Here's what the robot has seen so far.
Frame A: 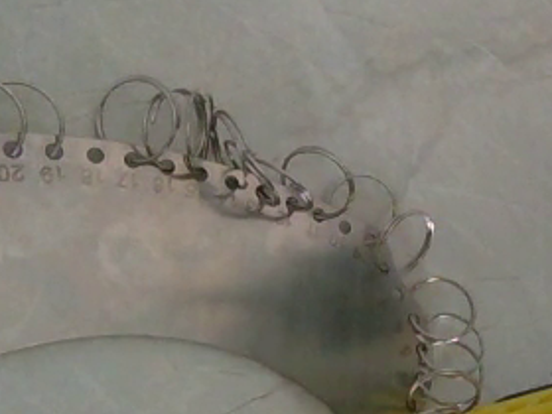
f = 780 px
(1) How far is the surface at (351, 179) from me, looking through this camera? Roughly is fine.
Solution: The depth is 0.25 m.
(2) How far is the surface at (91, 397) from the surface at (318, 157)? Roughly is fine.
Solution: They're about 0.10 m apart.
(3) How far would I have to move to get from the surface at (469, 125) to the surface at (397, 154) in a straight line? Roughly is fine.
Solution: About 0.04 m.
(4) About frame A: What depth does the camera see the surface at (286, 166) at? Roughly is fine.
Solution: Estimated at 0.24 m.
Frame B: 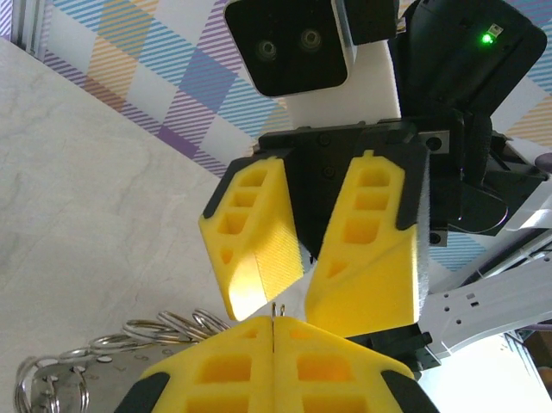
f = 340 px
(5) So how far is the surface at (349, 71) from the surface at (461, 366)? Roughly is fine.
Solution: It comes to 0.71 m.
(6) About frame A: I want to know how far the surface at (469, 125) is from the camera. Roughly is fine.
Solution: 0.28 m.
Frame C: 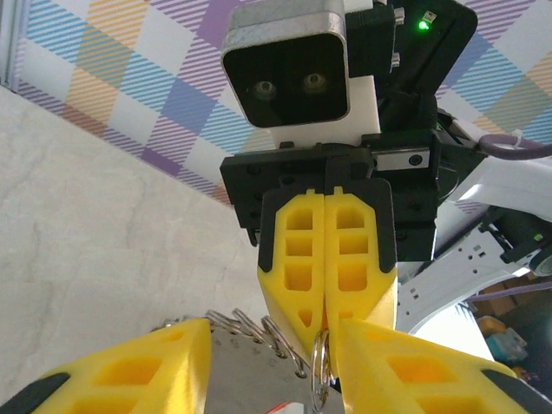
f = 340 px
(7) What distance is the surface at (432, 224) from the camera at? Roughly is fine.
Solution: Approximately 0.17 m.
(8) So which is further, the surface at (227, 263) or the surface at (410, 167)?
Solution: Probably the surface at (227, 263).
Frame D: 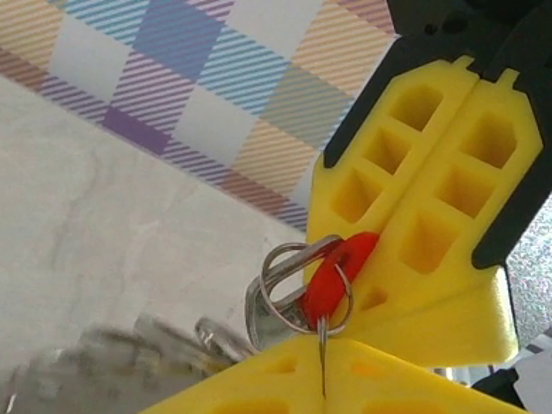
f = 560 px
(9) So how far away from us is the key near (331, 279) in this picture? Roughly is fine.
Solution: I'd estimate 0.11 m.
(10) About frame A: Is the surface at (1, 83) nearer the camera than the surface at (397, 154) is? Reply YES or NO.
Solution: YES
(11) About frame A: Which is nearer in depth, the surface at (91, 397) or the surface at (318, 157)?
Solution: It looks like the surface at (91, 397) is nearer.
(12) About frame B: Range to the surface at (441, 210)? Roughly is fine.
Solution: Around 0.15 m.
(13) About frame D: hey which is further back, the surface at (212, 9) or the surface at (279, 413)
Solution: I'd go with the surface at (212, 9).
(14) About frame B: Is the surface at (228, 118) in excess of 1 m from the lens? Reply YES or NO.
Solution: NO
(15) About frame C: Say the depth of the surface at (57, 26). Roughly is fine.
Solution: 0.60 m or so.
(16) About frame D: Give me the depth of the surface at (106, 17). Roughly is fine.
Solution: I'd estimate 0.66 m.
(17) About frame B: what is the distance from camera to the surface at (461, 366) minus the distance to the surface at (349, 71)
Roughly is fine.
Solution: About 0.51 m.
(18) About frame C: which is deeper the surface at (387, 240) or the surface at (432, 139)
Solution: My answer is the surface at (432, 139).
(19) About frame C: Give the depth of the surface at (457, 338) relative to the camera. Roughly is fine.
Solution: I'd estimate 0.86 m.
